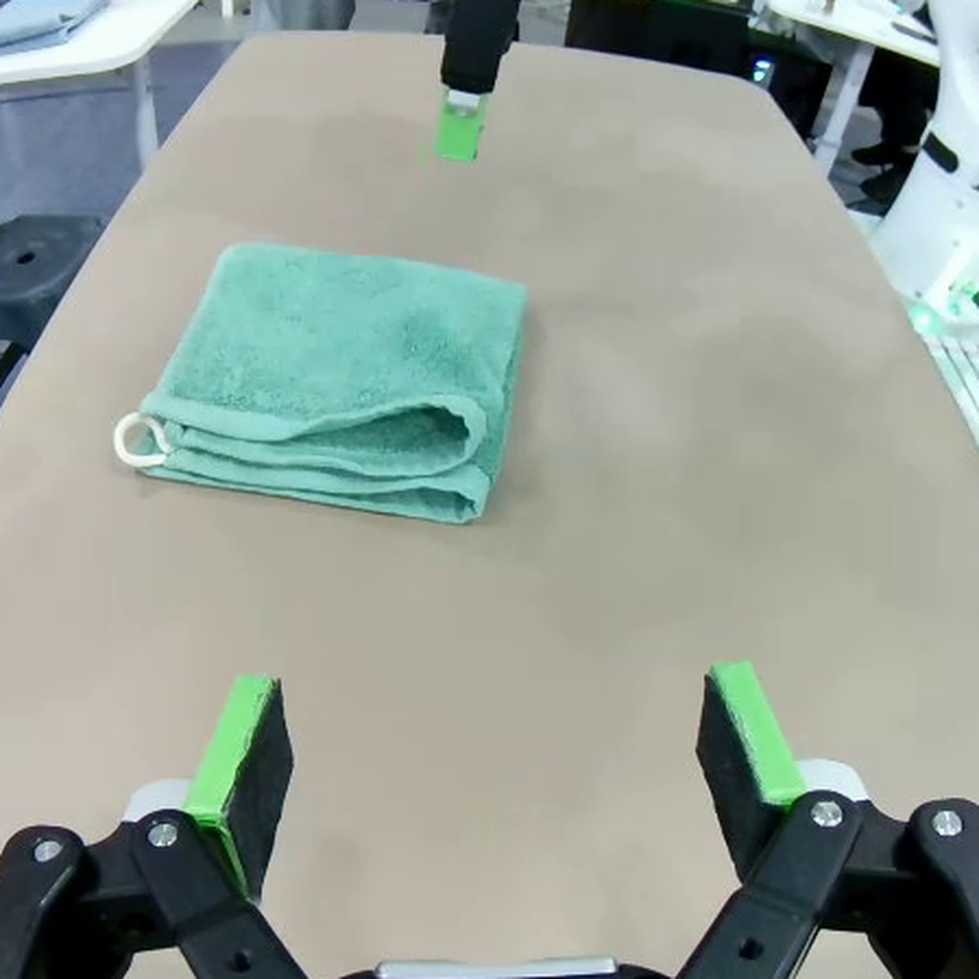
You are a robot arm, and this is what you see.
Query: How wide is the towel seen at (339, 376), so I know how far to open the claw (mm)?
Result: about 182 mm
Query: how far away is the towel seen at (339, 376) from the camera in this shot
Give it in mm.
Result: about 406 mm
